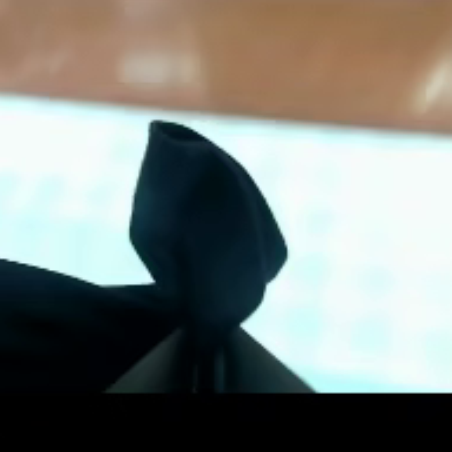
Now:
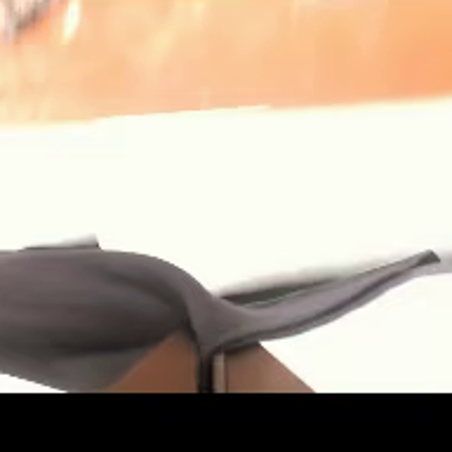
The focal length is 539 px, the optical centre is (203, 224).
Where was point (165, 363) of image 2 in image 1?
on the gripper
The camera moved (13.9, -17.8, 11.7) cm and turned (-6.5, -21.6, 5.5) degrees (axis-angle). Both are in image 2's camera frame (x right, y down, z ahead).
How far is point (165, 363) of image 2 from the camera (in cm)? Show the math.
Match in image 1: it moves with the camera, so can't triangulate
Estimated depth ≈ 14.9 cm
